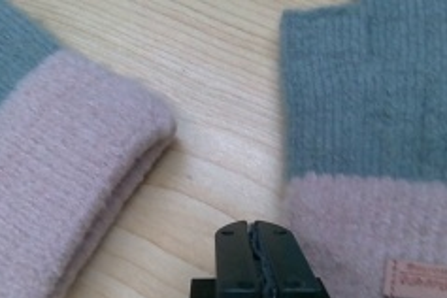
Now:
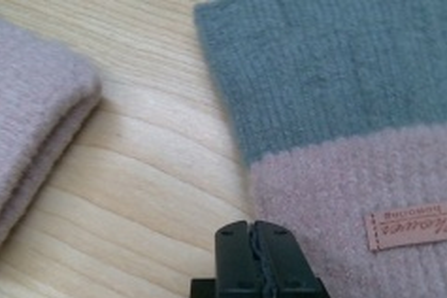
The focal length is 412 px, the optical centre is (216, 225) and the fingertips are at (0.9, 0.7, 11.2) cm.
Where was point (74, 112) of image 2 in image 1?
[149, 153]
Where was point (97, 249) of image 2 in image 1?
[164, 297]
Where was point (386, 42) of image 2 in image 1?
out of view
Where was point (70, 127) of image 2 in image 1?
[143, 168]
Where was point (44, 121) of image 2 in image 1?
[121, 165]
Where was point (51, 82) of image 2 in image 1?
[130, 123]
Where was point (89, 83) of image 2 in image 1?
[167, 126]
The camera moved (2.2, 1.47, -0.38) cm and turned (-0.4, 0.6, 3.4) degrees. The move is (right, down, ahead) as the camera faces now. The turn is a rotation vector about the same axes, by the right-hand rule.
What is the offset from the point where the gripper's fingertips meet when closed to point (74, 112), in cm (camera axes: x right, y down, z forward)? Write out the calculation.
Same point in image 1: (149, 153)
Lens distortion: small
Corrected for the turn = (149, 153) rotated by (0.4, -0.6, -3.4) degrees = (140, 154)
Parallax in x = 140 - 74 = 66 px
Pixels from centre = 140 - 216 = -76 px
Depth = (focal length * move right - pixels from centre * move ahead) / parallax = (412 * 2.2 - (-76) * (-0.38)) / 66 = (906.4 - 28.88) / 66 = 877.52 / 66 = 13.3 cm
Right of the camera = (x - centre x) * depth / focal length = (74 - 216) * 13.3 / 412 = -4.6 cm
Down from the camera = (y - centre y) * depth / focal length = (112 - 225) * 13.3 / 412 = -3.6 cm
Offset = (right, down, depth) - fingertips = (-4.6, -3.6, 13.3) - (0.9, 0.7, 11.2) = (-5.5, -4.3, 2.1) cm
Between the fingers? no
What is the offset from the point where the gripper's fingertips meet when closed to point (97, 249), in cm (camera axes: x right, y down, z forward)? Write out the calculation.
Same point in image 1: (164, 297)
Lens distortion: small
Corrected for the turn = (164, 297) rotated by (0.4, -0.6, -3.4) degrees = (164, 297)
Parallax in x = 164 - 97 = 67 px
Pixels from centre = 164 - 216 = -52 px
Depth = (focal length * move right - pixels from centre * move ahead) / parallax = (412 * 2.2 - (-52) * (-0.38)) / 67 = (906.4 - 19.76) / 67 = 886.64 / 67 = 13.2 cm
Right of the camera = (x - centre x) * depth / focal length = (97 - 216) * 13.2 / 412 = -3.8 cm
Down from the camera = (y - centre y) * depth / focal length = (249 - 225) * 13.2 / 412 = 0.8 cm
Offset = (right, down, depth) - fingertips = (-3.8, 0.8, 13.2) - (0.9, 0.7, 11.2) = (-4.7, 0.1, 2.0) cm
Between the fingers? no
